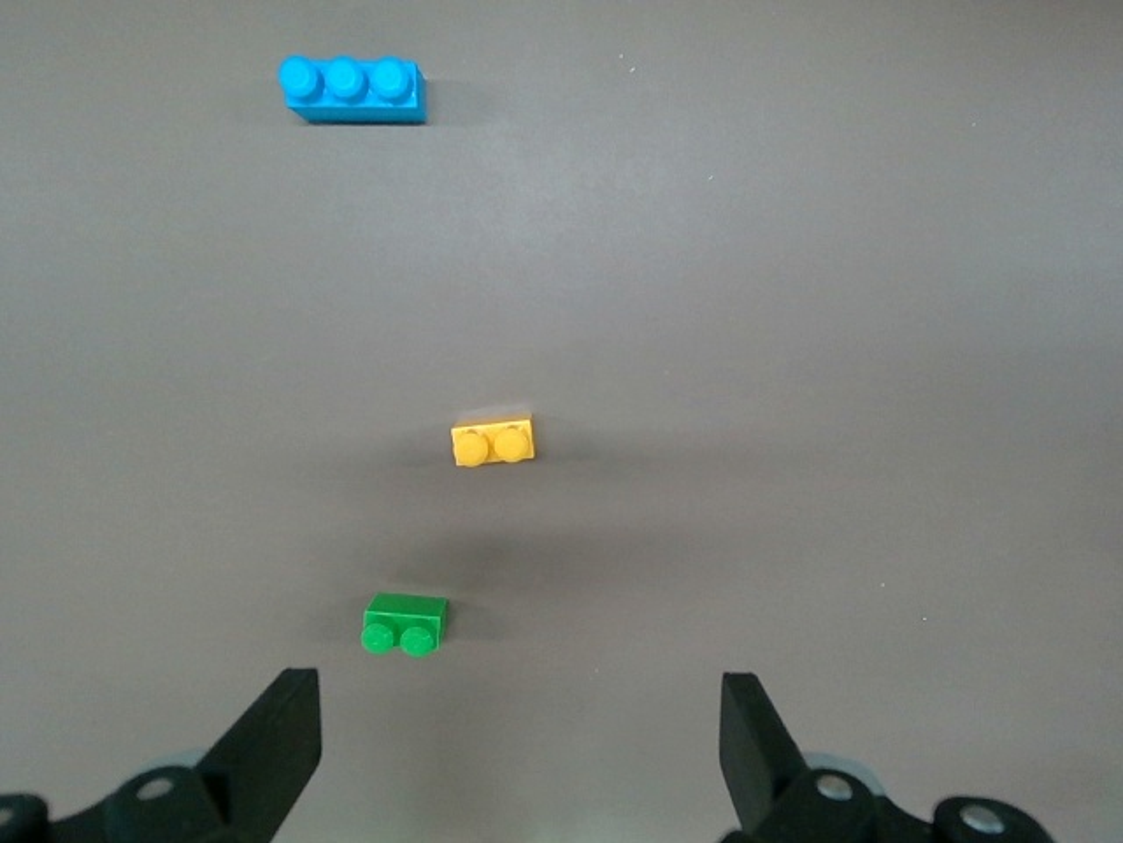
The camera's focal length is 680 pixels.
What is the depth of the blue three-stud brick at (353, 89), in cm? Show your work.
True span ≈ 9.7 cm
Opposite edges: (283, 89), (423, 89)
Span in pixels = 423 - 283 = 140 px
Distance from the camera = focal length · true span / span in pixels = 680 · 9.7 / 140 = 47.1 cm
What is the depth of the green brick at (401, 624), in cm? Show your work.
True span ≈ 6.7 cm
Opposite edges: (363, 621), (445, 629)
Span in pixels = √((445 - 363)² + (629 - 621)²) = 82 px
Distance from the camera = focal length · true span / span in pixels = 680 · 6.7 / 82 = 55.6 cm
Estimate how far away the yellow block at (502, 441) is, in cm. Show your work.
True span ≈ 6.2 cm
Opposite edges: (452, 447), (533, 438)
Span in pixels = √((533 - 452)² + (447 - 438)²) = 81 px
Distance from the camera = focal length · true span / span in pixels = 680 · 6.2 / 81 = 52.0 cm
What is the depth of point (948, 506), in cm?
59.6
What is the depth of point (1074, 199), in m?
0.551
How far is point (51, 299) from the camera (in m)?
0.539
